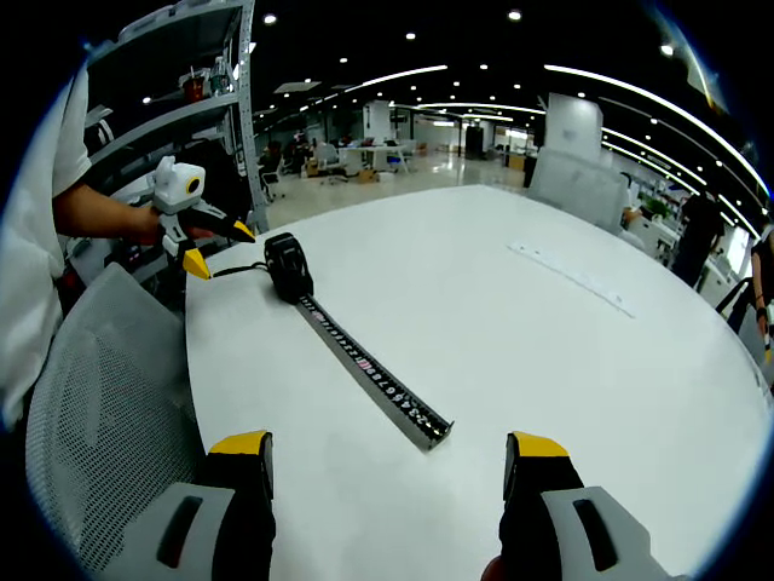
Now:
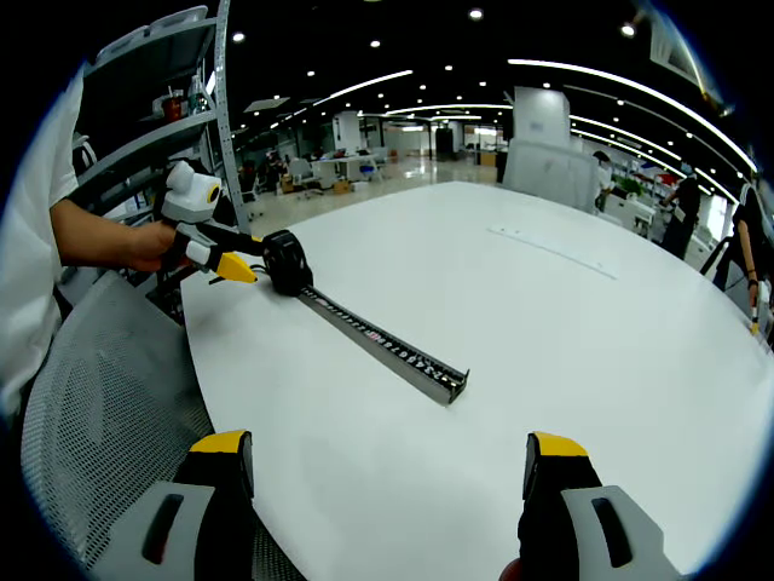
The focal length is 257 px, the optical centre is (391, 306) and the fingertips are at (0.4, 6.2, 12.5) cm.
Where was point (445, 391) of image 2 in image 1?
[426, 439]
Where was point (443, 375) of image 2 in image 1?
[427, 421]
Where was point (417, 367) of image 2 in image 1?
[402, 408]
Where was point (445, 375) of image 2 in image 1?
[429, 421]
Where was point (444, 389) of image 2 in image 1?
[425, 436]
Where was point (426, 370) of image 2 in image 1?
[410, 413]
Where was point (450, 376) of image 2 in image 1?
[434, 423]
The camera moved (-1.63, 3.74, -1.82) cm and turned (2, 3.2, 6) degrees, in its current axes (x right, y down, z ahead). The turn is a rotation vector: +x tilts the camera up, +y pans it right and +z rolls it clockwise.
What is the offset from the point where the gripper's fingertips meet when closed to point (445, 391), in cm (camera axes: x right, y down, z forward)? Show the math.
Same point in image 1: (426, 439)
Lens distortion: too large to triangulate
Depth ≈ 19.4 cm
Right of the camera ≈ 4.3 cm
Down from the camera ≈ 6.8 cm
From the fingertips = (right, down, depth) - fingertips = (4.3, 6.8, 19.4) - (0.4, 6.2, 12.5) = (3.9, 0.6, 6.9) cm
Between the fingers? no
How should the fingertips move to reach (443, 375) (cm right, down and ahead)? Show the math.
Same point in image 1: (427, 421)
Lens distortion: too large to triangulate
Depth ≈ 20.6 cm
Right of the camera ≈ 4.3 cm
Down from the camera ≈ 5.8 cm
From the fingertips = (right, down, depth) - fingertips = (4.3, 5.8, 20.6) - (0.4, 6.2, 12.5) = (3.9, -0.4, 8.1) cm
Between the fingers? no
